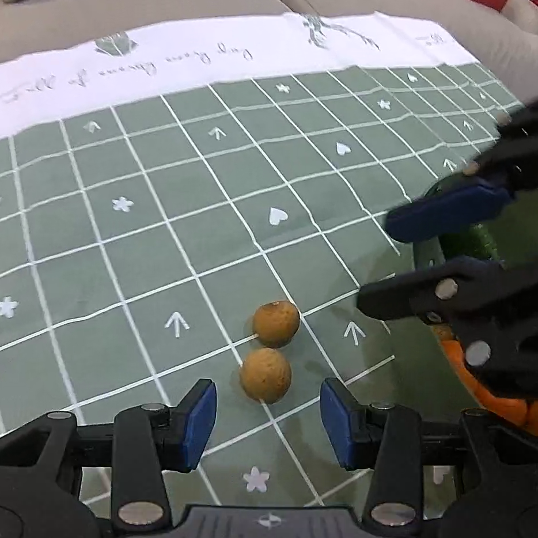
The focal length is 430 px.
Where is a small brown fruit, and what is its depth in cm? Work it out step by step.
Pixel: (265, 370)
Edge pixels: (259, 400), (272, 349)
Span in pixels = sqrt((272 - 259)**2 + (400 - 349)**2) = 53 px
Actual span ~ 2.9 cm
Depth = focal length * actual span / span in pixels = 430 * 2.9 / 53 = 23.5 cm
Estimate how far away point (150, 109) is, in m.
0.347
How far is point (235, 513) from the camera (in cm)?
5.8
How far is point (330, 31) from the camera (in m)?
0.499
